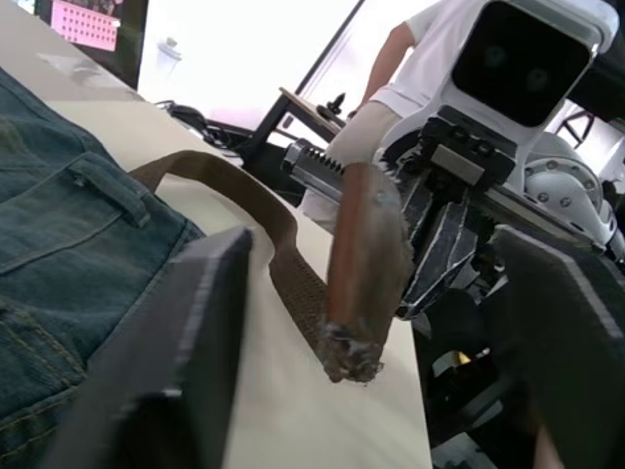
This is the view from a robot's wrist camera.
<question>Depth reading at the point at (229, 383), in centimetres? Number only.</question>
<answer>7.8</answer>
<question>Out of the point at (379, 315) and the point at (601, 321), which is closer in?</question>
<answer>point at (601, 321)</answer>
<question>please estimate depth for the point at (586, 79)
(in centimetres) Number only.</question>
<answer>20.7</answer>
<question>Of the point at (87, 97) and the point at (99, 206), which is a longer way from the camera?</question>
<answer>point at (87, 97)</answer>
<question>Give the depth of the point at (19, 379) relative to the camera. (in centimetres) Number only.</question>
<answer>16.9</answer>
